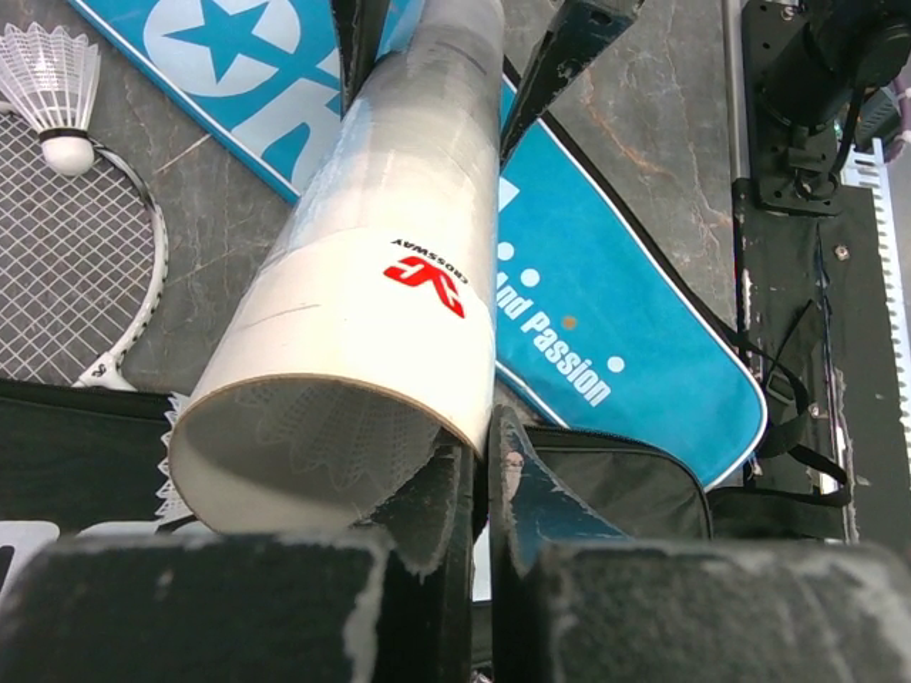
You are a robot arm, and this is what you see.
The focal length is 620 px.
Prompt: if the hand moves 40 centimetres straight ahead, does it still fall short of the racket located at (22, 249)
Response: no

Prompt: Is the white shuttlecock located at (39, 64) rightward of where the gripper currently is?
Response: no

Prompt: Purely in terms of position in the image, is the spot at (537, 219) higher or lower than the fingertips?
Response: In the image, the spot at (537, 219) appears higher than the fingertips.

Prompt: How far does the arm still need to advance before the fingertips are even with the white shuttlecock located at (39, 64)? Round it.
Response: Only counting the approach direction, the white shuttlecock located at (39, 64) is forward of the fingertip plane by 28 centimetres.

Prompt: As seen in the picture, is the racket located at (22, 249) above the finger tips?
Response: Yes.

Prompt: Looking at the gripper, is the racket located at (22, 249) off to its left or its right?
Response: In this image, the racket located at (22, 249) sits on the gripper's left.

